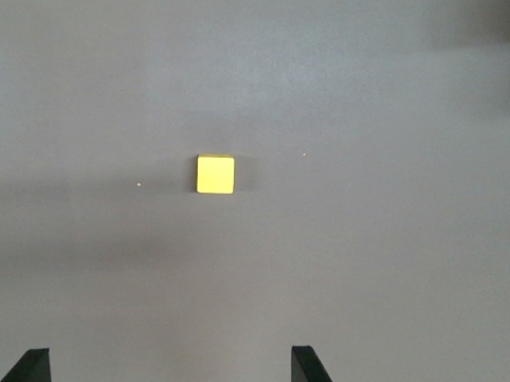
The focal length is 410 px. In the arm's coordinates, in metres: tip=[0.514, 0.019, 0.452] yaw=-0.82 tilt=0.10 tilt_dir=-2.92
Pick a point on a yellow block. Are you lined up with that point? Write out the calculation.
Yellow block: at (215, 174)
Going straight down, the gripper lands at: (202, 189)
Gap right in the picture ≈ 0.018 m
Gap up in the picture ≈ 0.021 m
Picture right, in the arm's axes = (cos(yaw), sin(yaw)) = (cos(-0.82), sin(-0.82)) = (0.682, -0.731)
Picture up, in the arm's axes = (-sin(yaw), cos(yaw)) = (0.731, 0.682)
Move = gap right × picture right + gap up × picture up = 0.018 × (0.682, -0.731) + 0.021 × (0.731, 0.682) = (0.028, 0.001) m
Target = tip + move = (0.514, 0.019) + (0.028, 0.001) = (0.542, 0.020) m
Distance to move = √(0.028² + 0.001²) = 0.028 m
Lined up (within 0.02 m)? 0.028 ≥ 0.02, so no
